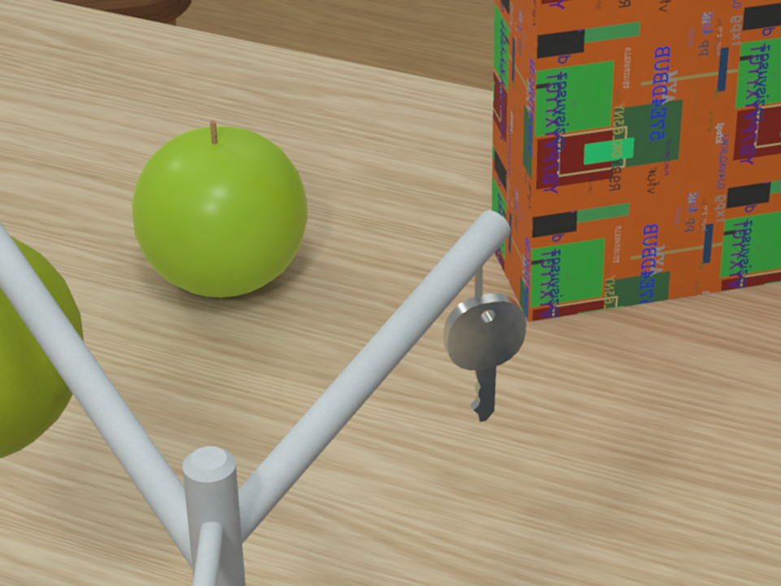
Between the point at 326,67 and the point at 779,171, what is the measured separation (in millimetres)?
278

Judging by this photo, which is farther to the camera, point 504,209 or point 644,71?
point 504,209

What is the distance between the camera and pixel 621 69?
2.708ft

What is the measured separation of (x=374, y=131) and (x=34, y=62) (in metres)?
0.19

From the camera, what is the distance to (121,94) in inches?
41.17

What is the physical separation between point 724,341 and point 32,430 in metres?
0.38

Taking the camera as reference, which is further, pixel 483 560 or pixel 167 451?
pixel 167 451

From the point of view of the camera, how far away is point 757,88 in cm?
84.6

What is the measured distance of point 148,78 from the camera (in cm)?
105.8

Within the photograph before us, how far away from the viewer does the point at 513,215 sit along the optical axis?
2.901 feet

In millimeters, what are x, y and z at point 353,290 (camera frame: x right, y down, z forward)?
(-16, -1, 909)

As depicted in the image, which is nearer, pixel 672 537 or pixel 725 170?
pixel 672 537

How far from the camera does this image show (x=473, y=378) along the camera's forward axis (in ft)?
2.82

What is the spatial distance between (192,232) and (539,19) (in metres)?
0.17

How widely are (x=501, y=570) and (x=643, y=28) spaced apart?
0.710ft

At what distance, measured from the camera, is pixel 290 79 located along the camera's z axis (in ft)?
3.46

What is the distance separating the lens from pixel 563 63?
0.82 m

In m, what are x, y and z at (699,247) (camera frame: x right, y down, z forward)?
(0.129, -0.019, 0.886)

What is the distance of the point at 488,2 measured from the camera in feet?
8.39

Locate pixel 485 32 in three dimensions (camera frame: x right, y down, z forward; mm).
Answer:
(112, -307, 2495)

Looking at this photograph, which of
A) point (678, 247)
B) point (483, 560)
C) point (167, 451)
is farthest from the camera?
point (678, 247)

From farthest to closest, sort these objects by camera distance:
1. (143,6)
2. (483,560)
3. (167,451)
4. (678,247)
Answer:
(143,6)
(678,247)
(167,451)
(483,560)

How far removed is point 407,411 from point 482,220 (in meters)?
0.29
